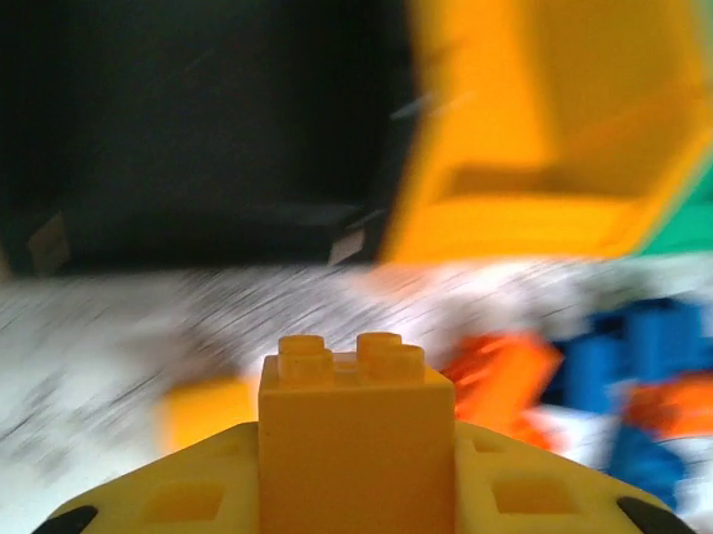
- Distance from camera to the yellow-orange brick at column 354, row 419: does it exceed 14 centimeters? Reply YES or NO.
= NO.
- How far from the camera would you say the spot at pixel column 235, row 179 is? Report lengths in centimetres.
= 19.1
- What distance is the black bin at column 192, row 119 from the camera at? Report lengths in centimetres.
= 18.8
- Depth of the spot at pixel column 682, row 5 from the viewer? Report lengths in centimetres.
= 18.4
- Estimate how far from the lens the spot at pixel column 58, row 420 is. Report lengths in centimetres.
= 16.0
